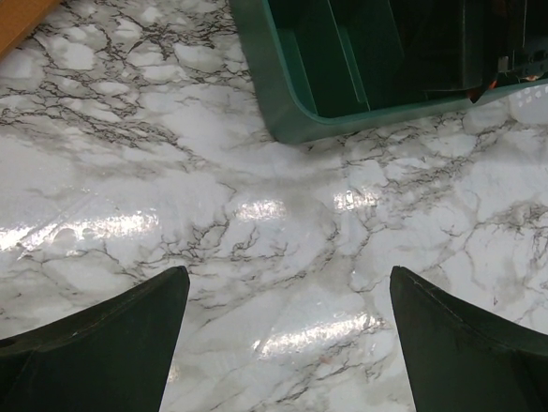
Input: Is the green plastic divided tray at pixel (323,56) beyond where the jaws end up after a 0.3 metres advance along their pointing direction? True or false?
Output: False
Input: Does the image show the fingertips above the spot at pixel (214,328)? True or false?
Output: True
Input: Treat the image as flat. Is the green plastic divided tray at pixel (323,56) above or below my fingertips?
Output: Above
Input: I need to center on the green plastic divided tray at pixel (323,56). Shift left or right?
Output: Right
